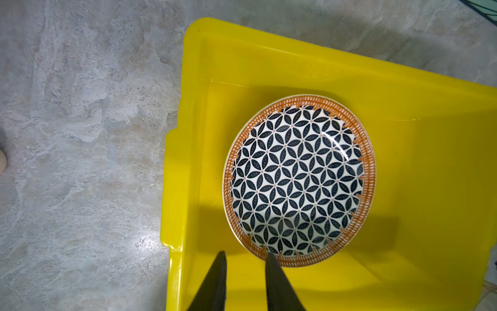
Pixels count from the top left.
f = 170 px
L/R of the bright yellow rectangular plastic bin located at (268, 54) w.r.t. gripper ... right
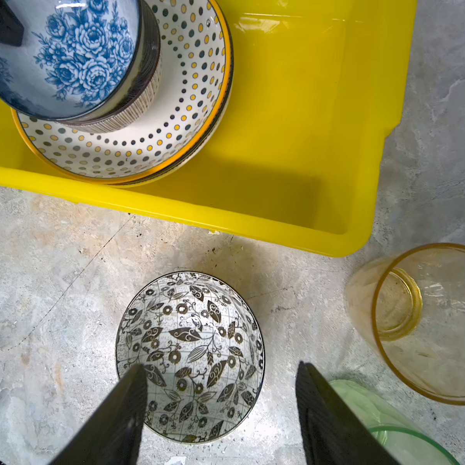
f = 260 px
L/R of the amber cup w.r.t. gripper ... right
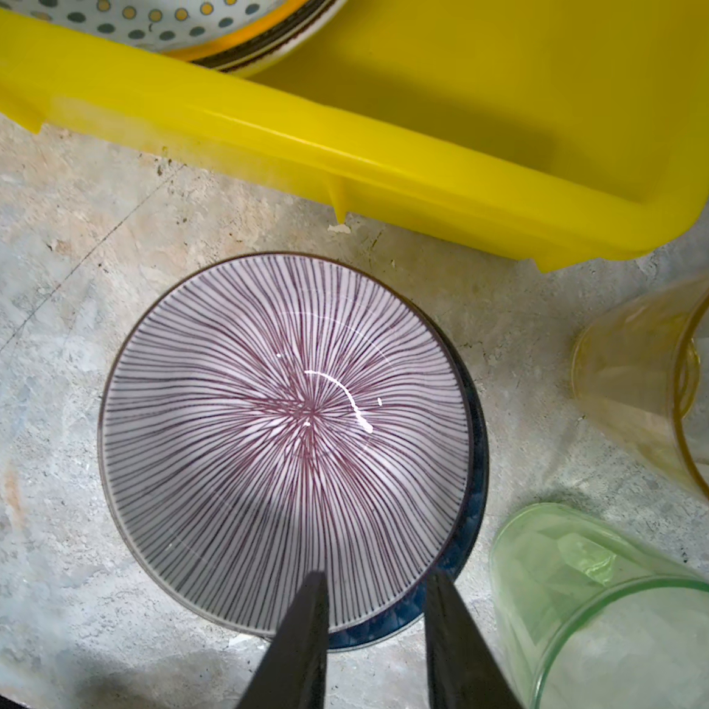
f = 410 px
L/R of the purple-striped bowl located at (286, 436) w.r.t. gripper ... left
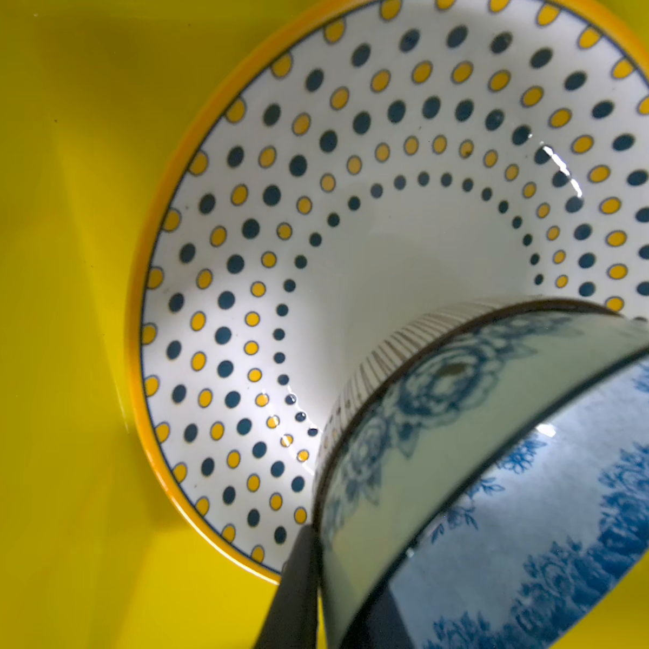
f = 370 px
L/R of the dotted plate located at (378, 168) w.r.t. gripper ... right
